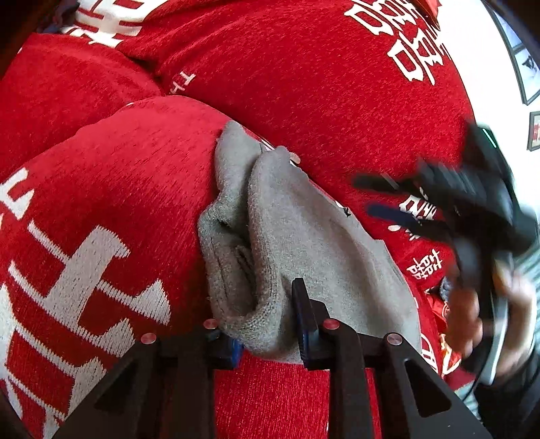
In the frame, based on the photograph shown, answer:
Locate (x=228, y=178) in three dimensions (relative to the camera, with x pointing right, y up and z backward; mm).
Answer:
(-32, 38, -147)

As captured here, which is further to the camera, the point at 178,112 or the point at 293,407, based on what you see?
the point at 178,112

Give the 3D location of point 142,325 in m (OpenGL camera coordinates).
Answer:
(-0.059, -0.044, -0.075)

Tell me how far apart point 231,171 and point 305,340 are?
13.0 centimetres

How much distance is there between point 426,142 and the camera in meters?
0.336

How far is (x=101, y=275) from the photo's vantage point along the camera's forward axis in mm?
72

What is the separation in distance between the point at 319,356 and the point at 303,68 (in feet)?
1.144

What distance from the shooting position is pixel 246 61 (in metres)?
0.240

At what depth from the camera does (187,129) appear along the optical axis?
0.654ft

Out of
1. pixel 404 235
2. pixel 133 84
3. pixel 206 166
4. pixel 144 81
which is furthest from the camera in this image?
pixel 404 235

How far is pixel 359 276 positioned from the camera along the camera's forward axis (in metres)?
0.220

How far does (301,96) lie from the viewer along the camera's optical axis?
0.904ft

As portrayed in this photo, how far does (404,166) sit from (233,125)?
1.158ft

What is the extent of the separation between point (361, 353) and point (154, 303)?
3.65 inches

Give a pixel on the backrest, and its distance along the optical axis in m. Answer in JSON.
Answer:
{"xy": [304, 84], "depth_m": 0.263}

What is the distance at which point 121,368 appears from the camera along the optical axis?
0.150 ft

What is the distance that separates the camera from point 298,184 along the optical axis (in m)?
0.279

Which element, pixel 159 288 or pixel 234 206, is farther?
pixel 234 206
